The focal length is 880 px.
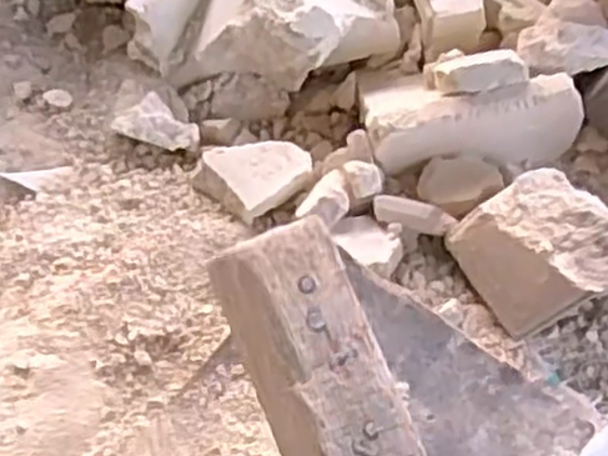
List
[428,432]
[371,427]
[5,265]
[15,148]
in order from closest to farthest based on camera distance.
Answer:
1. [371,427]
2. [428,432]
3. [5,265]
4. [15,148]

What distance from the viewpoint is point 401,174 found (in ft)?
2.43

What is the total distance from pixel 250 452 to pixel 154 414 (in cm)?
7.5

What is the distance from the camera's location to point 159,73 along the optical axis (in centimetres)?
77.8

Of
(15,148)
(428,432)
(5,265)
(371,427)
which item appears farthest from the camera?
(15,148)

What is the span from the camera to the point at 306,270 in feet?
1.33

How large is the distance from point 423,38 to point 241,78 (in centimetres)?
16.2

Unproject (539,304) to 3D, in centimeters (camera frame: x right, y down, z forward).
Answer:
(17.7, 5.7, 65.2)

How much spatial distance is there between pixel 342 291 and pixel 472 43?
426 millimetres

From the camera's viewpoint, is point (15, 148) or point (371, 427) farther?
point (15, 148)

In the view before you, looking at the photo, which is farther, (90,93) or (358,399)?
(90,93)

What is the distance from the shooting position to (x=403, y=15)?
2.638 ft

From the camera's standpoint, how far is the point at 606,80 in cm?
72.4

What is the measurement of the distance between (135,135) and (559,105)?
34.7 centimetres

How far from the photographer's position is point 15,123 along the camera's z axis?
2.554 ft

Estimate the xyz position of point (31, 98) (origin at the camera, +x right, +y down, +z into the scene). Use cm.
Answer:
(-24.1, -11.4, 79.5)

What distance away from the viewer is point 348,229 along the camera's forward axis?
2.301ft

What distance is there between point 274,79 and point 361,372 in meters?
0.42

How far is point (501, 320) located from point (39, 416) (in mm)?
351

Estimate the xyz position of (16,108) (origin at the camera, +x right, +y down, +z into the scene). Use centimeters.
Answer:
(-25.3, -10.5, 78.8)

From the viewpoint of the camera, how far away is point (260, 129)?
0.78 metres

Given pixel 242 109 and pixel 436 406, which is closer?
pixel 436 406

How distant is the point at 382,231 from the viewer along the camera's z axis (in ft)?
2.27
